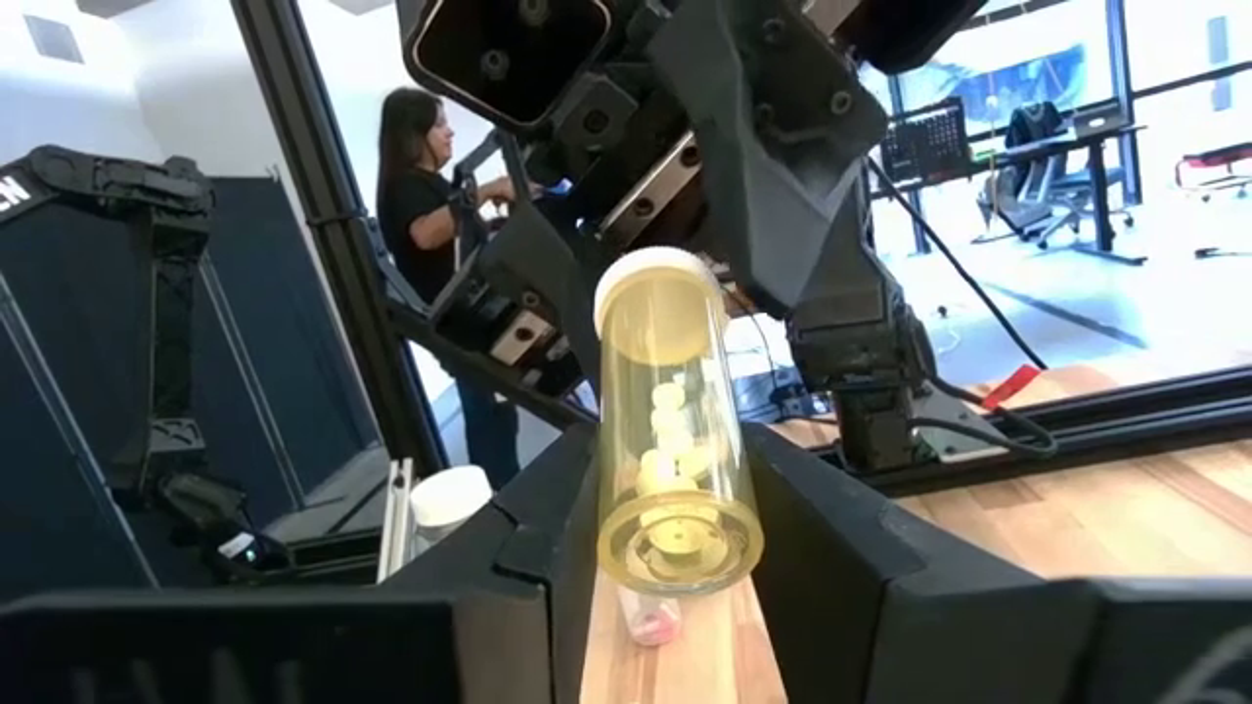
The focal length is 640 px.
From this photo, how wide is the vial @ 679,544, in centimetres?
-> 2.1 centimetres
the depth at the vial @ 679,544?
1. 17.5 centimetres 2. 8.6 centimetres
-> 2.
